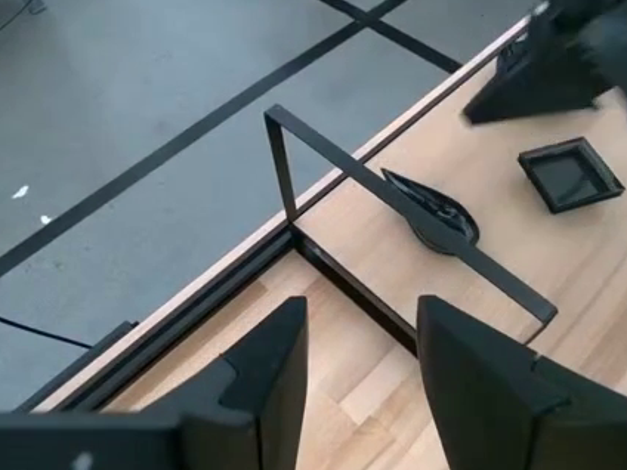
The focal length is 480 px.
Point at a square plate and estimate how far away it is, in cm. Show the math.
Pixel: (571, 175)
Opposite edges: (532, 185), (605, 164)
Span in the image = sqrt((605 - 532)^2 + (185 - 164)^2) = 76 px
Real span: about 6.1 cm
Distance = focal length * real span / span in the image = 480 * 6.1 / 76 = 38.5 cm
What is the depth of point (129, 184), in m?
1.59
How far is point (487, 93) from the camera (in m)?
0.31
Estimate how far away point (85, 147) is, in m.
1.70
